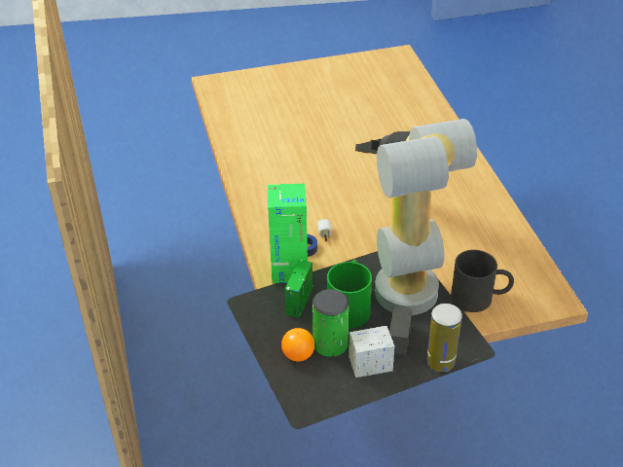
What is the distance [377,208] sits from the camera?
207.2cm

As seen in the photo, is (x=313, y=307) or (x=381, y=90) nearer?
(x=313, y=307)

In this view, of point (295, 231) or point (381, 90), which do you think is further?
point (381, 90)

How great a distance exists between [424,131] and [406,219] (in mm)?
180

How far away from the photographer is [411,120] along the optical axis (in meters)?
2.323

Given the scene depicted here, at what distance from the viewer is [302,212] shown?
1.775m

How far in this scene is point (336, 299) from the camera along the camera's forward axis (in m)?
1.695

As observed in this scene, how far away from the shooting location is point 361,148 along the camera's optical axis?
6.575 feet

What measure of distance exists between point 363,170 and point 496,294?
0.491 meters

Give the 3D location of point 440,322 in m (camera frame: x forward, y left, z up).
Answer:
(1.636, -0.226, -0.156)

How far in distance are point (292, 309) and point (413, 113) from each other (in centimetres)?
75.3

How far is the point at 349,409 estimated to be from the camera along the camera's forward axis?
5.451ft

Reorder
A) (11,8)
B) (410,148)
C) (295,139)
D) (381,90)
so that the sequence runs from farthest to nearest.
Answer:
(11,8) > (381,90) > (295,139) > (410,148)

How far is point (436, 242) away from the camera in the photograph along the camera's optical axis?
1.750 meters

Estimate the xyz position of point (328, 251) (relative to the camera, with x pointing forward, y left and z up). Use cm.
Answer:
(197.0, -3.6, -3.8)

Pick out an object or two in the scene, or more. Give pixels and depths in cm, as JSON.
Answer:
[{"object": "box", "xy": [400, 329], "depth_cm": 173.7}]

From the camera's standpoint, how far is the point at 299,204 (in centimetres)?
176.7

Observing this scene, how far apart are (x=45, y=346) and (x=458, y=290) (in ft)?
4.352
